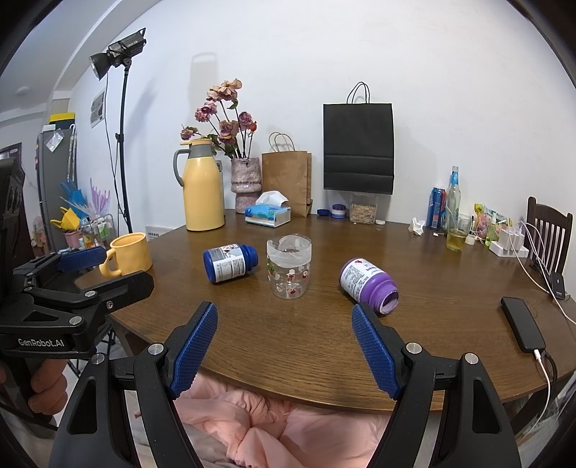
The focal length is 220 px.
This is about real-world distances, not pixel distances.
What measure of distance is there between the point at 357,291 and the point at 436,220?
2.146 ft

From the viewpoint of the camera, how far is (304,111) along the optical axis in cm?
79.2

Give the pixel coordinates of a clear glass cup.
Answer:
(288, 268)

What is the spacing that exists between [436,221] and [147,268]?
96.7 centimetres

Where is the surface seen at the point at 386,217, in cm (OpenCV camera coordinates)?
(41.8, -11.3, 83.9)

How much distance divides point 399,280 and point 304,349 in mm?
260

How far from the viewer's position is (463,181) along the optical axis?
2.148ft

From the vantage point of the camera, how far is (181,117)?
3.240 feet

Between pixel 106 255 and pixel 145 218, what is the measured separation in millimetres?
1429

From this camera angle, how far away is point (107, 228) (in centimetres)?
142.4

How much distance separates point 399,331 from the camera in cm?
26.8

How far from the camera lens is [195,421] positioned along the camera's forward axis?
21.5cm

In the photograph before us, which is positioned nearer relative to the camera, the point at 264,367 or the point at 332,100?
the point at 264,367

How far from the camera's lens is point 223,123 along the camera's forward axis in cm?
71.4

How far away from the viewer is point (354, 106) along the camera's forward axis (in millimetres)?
628

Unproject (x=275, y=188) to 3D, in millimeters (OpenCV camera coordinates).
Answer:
(-35, -232, 895)

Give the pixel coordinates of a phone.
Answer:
[522, 329]

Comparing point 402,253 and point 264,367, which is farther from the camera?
point 402,253

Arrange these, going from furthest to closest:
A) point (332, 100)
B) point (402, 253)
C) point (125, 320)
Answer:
point (332, 100) > point (402, 253) > point (125, 320)
